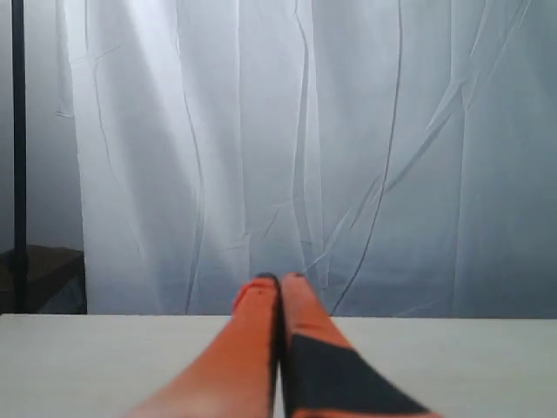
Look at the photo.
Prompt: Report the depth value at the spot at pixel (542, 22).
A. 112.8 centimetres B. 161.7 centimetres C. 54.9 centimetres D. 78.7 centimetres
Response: D.

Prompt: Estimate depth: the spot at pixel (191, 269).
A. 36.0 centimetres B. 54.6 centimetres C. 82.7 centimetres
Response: C.

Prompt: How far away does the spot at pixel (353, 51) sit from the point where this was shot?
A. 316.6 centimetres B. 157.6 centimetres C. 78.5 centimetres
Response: C.

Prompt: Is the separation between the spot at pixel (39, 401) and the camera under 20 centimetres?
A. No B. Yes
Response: A.

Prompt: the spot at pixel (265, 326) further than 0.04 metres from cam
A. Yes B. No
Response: A.

